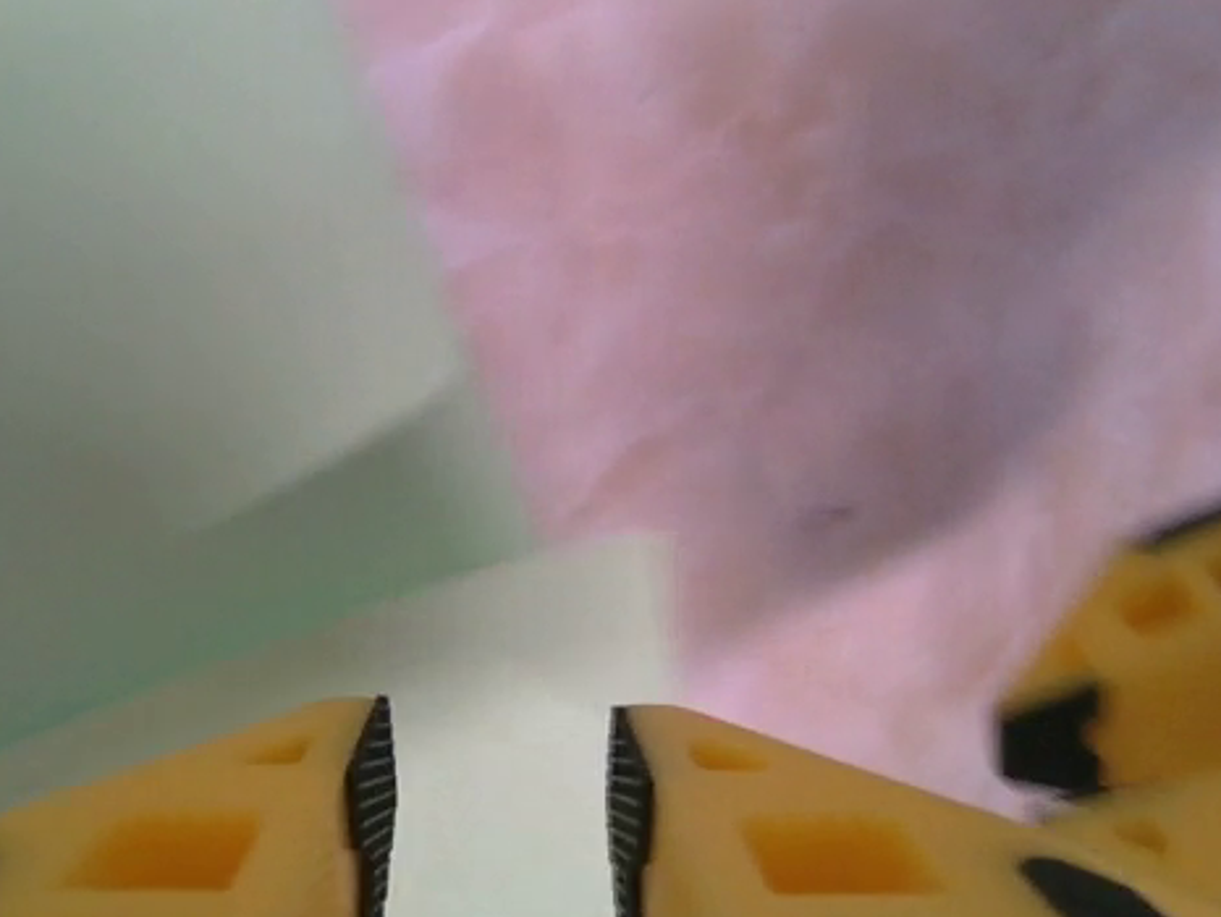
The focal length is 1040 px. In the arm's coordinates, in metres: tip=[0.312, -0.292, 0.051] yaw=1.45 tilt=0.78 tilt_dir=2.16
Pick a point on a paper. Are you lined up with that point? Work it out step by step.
Paper: at (501, 666)
Going straight down, the gripper lands at: (312, 665)
Offset right in the picture: about 0.029 m
Offset up in the picture: about -0.004 m
Picture right, in the arm's axes = (cos(yaw), sin(yaw)) = (cos(1.45), sin(1.45)) = (0.121, 0.993)
Picture up, in the arm's axes = (-sin(yaw), cos(yaw)) = (-0.993, 0.121)
Move = offset right * picture right + offset up * picture up = 0.029 * (0.121, 0.993) + (-0.004) * (-0.993, 0.121) = (0.007, 0.028) m
Target = tip + move = (0.312, -0.292) + (0.007, 0.028) = (0.319, -0.264) m
Length of the move = sqrt(0.007^2 + 0.028^2) = 0.029 m
Lined up (within 0.02 m)? 0.029 >= 0.02, so no
